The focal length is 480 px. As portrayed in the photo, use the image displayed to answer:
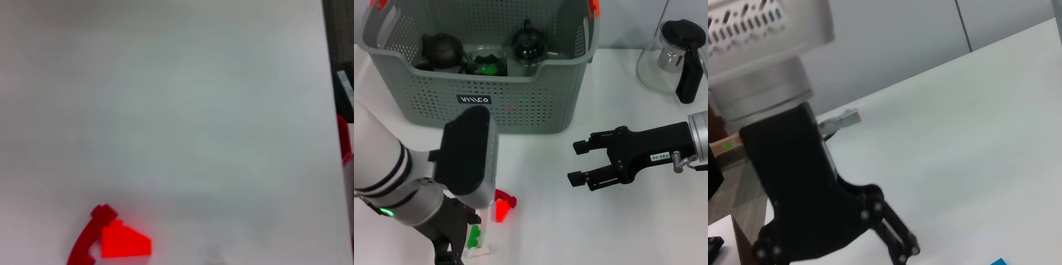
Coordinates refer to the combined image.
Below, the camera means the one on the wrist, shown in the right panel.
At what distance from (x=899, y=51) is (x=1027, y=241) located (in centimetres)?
45.6

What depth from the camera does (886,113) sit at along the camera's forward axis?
68.3 cm

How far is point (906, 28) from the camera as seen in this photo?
76.7cm

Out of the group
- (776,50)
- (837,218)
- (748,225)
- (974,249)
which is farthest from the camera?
(748,225)

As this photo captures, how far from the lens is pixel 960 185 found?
19.23 inches

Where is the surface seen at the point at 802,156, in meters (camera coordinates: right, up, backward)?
(-0.050, -0.015, -0.299)

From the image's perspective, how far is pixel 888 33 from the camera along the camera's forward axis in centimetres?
76.9

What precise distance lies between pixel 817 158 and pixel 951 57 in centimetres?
53.6

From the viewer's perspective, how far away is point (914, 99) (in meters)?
0.687

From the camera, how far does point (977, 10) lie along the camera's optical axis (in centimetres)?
76.2

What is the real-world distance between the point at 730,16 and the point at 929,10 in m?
0.544

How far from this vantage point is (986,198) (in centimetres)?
45.8

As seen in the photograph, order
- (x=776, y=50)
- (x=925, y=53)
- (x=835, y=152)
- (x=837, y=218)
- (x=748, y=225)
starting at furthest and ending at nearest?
(x=748, y=225)
(x=925, y=53)
(x=835, y=152)
(x=837, y=218)
(x=776, y=50)

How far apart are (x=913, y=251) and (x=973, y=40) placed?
50.6 centimetres

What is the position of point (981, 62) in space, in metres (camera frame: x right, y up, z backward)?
(0.143, 0.104, -0.707)

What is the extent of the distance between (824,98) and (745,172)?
5.356ft

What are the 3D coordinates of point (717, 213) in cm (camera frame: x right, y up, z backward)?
(-70.7, -34.2, -213.3)

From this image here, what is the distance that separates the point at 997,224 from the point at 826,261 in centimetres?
16.9

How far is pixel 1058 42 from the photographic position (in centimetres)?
66.8

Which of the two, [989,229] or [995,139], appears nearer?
[989,229]

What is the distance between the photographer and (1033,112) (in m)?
0.547

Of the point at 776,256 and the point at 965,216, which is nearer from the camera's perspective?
the point at 776,256
